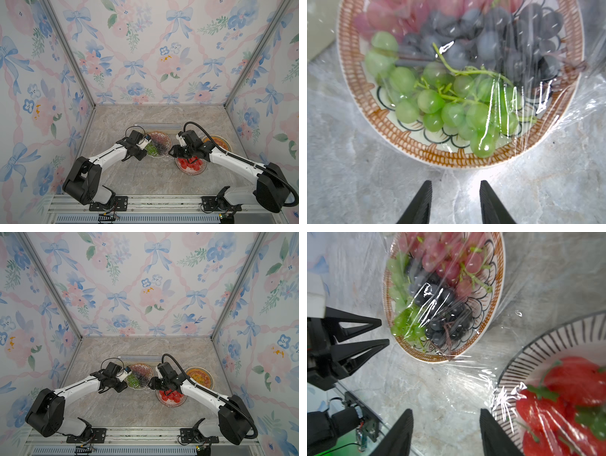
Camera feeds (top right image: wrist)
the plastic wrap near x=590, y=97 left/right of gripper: Right.
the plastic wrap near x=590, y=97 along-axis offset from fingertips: 0.07 m.
